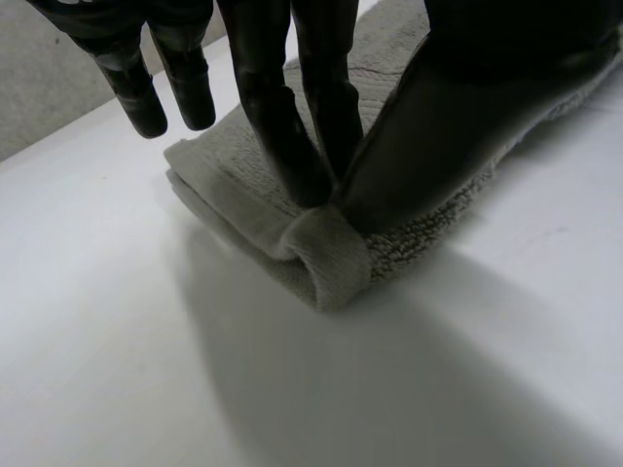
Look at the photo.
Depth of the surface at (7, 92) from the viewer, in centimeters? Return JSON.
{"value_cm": 55.3}
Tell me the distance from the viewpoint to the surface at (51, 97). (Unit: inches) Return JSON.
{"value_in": 22.8}
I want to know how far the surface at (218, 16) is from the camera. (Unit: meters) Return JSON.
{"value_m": 0.648}
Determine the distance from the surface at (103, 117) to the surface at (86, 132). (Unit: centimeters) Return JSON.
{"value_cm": 4.6}
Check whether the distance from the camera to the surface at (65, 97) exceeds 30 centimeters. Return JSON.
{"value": true}
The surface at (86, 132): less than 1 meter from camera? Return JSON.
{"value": true}
